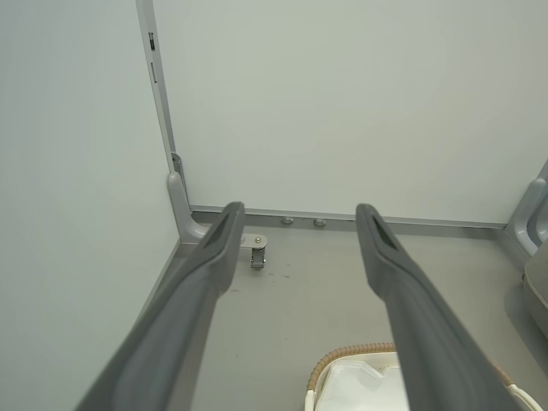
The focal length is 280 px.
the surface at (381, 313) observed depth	617 millimeters
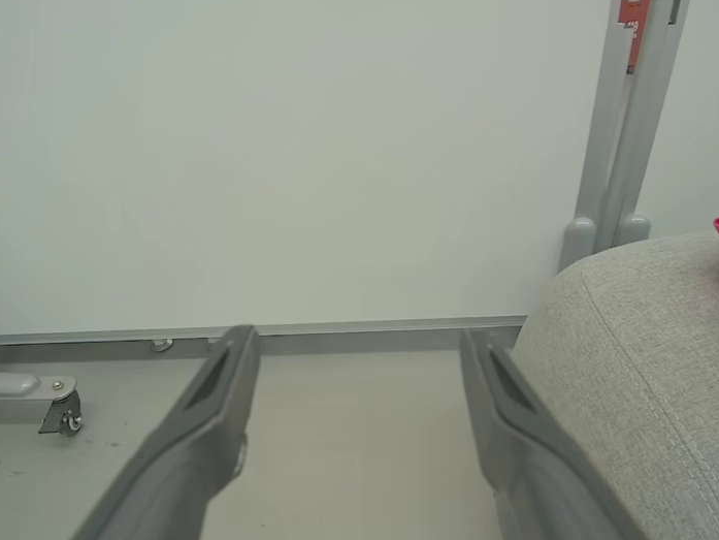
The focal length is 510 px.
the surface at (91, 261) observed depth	736 millimeters
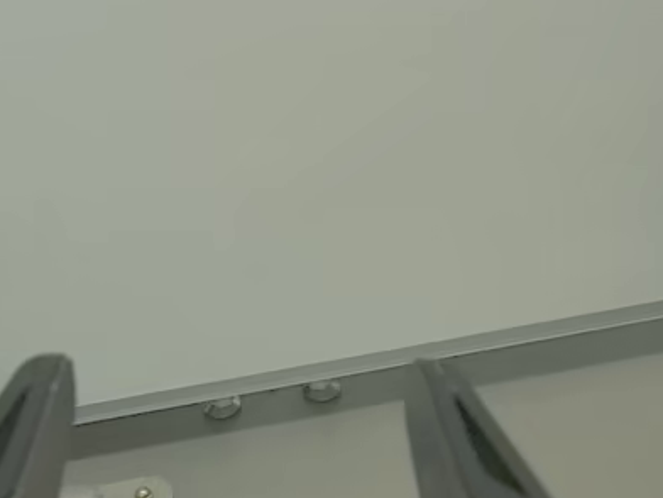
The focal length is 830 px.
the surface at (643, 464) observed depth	730 millimeters
